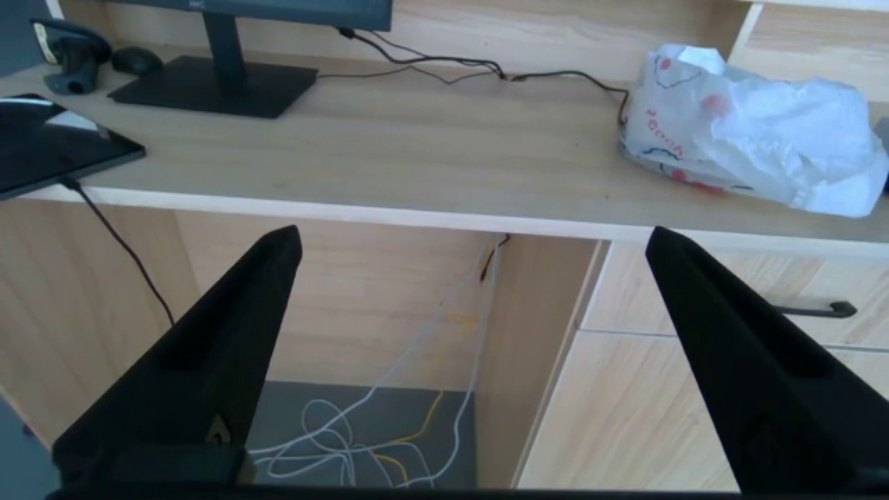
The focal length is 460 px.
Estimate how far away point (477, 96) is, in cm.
71.4
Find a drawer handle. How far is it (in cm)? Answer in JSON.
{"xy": [841, 311], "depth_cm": 51.5}
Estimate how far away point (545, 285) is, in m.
0.67
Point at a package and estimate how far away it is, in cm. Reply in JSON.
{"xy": [745, 134], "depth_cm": 40.8}
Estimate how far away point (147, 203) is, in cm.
42.9
